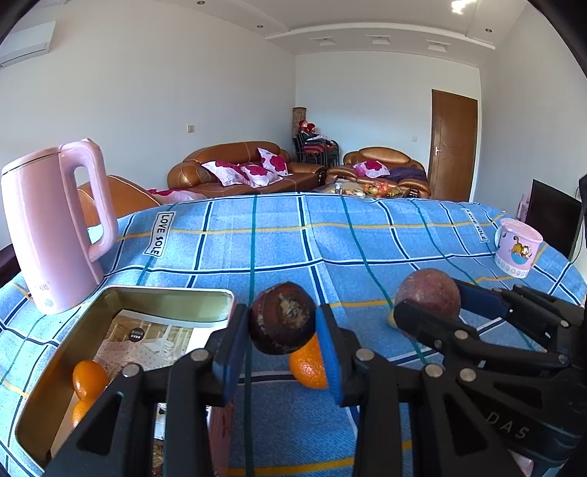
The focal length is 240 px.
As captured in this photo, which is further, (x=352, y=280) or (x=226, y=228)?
(x=226, y=228)

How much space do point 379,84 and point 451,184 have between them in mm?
2202

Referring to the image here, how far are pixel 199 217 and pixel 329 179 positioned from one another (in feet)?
10.270

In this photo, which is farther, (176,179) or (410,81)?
(410,81)

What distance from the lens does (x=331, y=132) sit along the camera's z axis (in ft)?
13.263

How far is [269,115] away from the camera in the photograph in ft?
11.584

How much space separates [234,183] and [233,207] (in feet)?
6.078

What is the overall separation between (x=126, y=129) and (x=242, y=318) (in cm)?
245.8

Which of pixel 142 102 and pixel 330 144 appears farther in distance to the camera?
pixel 330 144

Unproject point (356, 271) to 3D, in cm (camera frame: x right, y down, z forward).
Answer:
(8.1, 4.2, 29.4)

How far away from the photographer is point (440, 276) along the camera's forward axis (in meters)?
0.125

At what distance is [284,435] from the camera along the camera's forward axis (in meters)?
0.115

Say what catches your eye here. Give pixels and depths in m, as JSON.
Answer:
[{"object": "dark fruit", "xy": [282, 323], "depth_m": 0.110}, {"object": "tin", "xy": [167, 294], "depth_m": 0.194}]

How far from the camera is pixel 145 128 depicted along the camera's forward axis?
1833 millimetres

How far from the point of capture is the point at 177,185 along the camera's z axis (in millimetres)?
2131

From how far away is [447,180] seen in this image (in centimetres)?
347.7

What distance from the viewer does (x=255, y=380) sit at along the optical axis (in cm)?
15.8

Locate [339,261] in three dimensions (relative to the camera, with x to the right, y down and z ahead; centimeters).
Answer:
(6.3, 3.1, 31.1)
